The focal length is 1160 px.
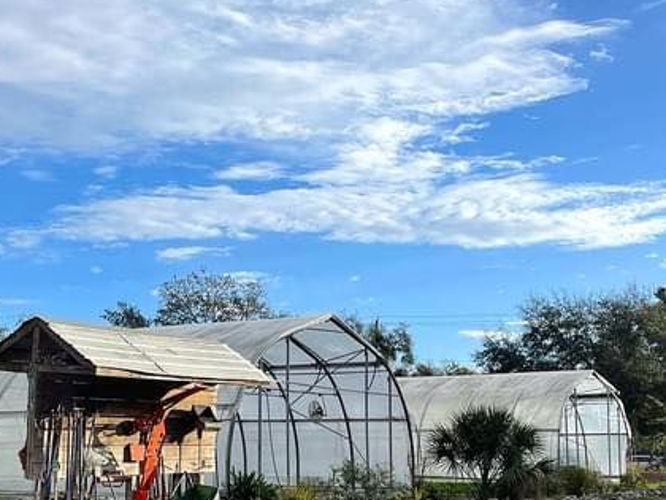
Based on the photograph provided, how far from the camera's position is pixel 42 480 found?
1565 centimetres

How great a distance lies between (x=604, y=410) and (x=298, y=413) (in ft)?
55.5

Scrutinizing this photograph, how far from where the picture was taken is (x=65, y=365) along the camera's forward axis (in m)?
15.4

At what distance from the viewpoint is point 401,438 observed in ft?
95.1

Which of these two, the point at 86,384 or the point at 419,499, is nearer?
the point at 86,384

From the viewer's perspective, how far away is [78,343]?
15.4 m

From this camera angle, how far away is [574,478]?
1270 inches

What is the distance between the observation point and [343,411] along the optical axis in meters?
28.0

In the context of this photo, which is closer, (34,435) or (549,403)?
(34,435)

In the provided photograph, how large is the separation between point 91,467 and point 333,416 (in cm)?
1251

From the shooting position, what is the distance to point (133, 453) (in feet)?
54.6

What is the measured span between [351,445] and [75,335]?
12.5m

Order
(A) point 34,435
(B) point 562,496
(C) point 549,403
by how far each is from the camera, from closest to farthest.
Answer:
(A) point 34,435, (B) point 562,496, (C) point 549,403

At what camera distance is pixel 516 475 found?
2822 cm

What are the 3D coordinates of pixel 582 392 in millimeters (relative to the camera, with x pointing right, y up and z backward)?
(8396, -4862, -39841)

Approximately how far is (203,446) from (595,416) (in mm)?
24912

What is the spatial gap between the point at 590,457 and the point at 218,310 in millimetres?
26425

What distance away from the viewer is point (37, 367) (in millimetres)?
15369

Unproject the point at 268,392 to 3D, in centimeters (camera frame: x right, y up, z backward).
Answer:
(-151, -336, -2698)

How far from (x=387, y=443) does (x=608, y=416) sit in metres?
14.8

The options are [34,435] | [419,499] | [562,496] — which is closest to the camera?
[34,435]

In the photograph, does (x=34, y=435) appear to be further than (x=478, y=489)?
No

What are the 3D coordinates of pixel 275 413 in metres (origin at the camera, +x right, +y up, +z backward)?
(-1.36, -3.84, -26.97)
